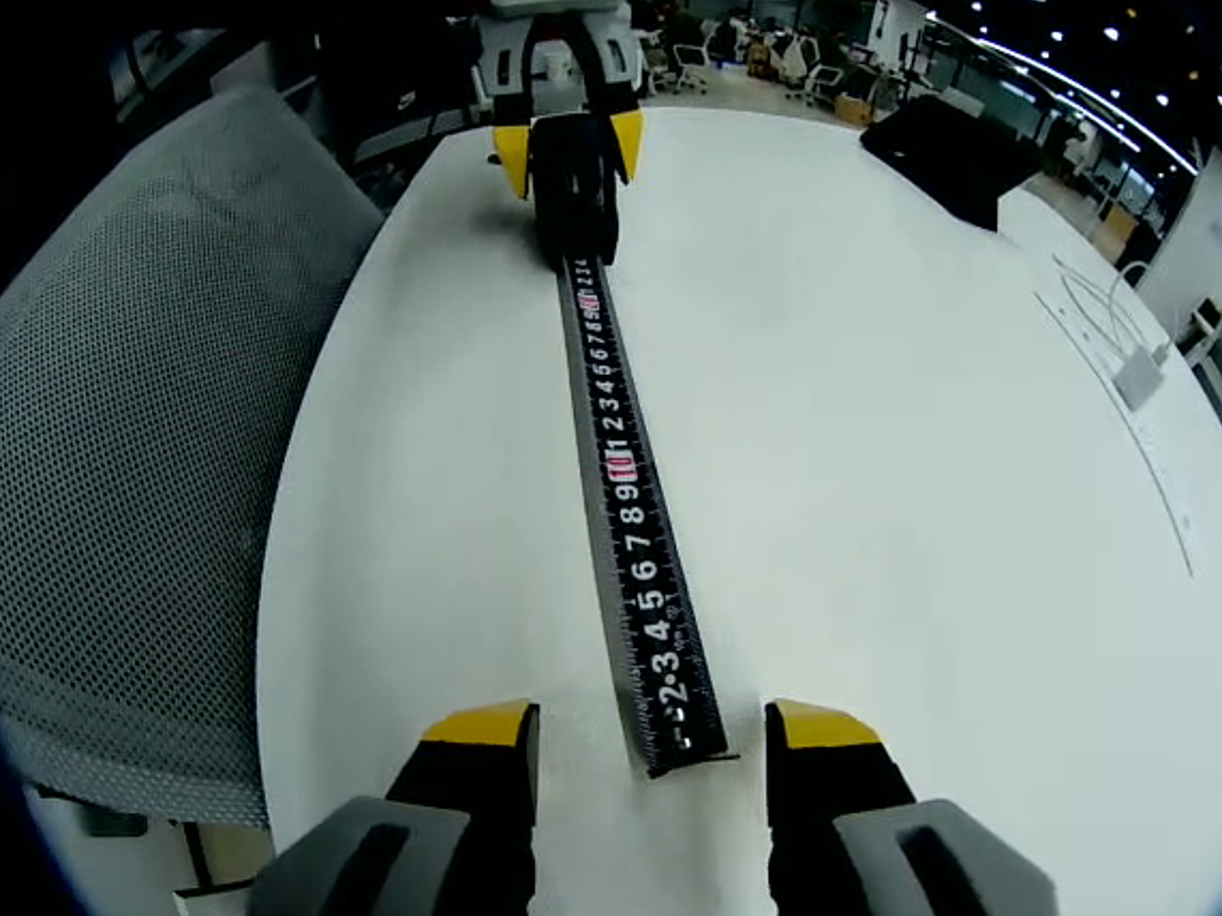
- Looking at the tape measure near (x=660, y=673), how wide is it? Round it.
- 1in or so.
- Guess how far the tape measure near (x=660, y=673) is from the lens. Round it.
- The tape measure near (x=660, y=673) sits about 5in away.
